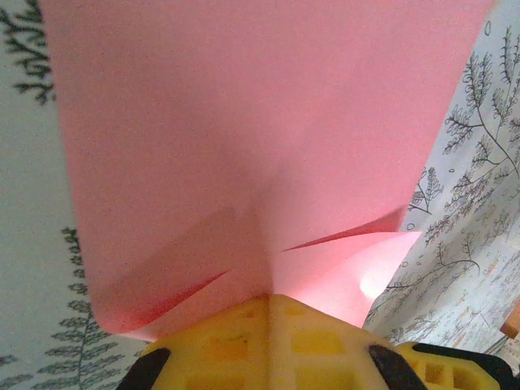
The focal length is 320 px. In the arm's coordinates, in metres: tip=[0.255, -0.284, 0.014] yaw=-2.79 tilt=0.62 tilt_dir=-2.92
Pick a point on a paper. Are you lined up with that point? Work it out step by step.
Paper: pixel (237, 133)
Where the gripper would land, going straight down: (266, 308)
Offset right in the image ≈ -0.006 m
Offset up in the image ≈ 0.056 m
Image right, in the arm's axes = (cos(yaw), sin(yaw)) = (cos(-2.79), sin(-2.79)) = (-0.939, -0.344)
Image up, in the arm's axes = (-sin(yaw), cos(yaw)) = (0.344, -0.939)
Move = offset right × image right + offset up × image up = -0.006 × (-0.939, -0.344) + 0.056 × (0.344, -0.939) = (0.025, -0.051) m
Goal = tip + move = (0.255, -0.284) + (0.025, -0.051) = (0.280, -0.335) m
Distance to move = √(0.025² + (-0.051)²) = 0.057 m
Lined up (within 0.02 m)? 0.057 ≥ 0.02, so no
